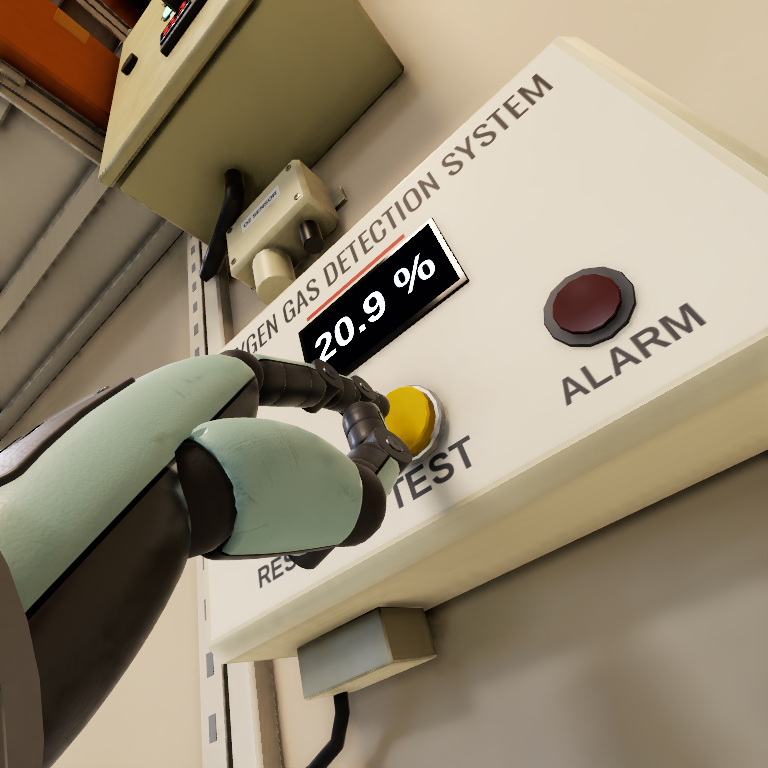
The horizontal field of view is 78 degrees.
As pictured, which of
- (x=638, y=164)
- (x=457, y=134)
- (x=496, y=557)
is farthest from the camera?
(x=457, y=134)

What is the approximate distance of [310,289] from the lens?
0.288 m

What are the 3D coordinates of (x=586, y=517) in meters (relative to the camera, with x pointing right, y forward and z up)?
(0.089, 0.206, -0.059)

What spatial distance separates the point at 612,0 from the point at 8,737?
49.3 centimetres

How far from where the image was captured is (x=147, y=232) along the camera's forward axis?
0.750m

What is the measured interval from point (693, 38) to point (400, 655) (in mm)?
405

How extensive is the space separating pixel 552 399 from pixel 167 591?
0.140m

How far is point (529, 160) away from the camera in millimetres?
214

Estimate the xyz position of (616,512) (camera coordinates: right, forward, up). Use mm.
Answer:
(105, 213, -58)

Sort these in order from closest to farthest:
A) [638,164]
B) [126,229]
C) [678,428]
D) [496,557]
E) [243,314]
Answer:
[678,428] < [638,164] < [496,557] < [243,314] < [126,229]

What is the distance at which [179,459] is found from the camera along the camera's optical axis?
0.074 m

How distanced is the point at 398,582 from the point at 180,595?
0.312 meters

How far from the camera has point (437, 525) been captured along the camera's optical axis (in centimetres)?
18.1

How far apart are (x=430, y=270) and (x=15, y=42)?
656 mm

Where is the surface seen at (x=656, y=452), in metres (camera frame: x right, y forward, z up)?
(0.095, 0.164, -0.024)

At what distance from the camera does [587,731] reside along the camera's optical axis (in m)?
0.210

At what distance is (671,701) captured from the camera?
19.6cm

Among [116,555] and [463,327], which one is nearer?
[116,555]

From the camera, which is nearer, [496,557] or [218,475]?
[218,475]

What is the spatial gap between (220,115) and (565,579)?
0.521 meters

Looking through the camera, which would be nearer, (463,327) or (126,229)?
(463,327)

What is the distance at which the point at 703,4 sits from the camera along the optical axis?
30.4 centimetres

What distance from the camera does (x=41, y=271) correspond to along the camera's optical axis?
2.402ft
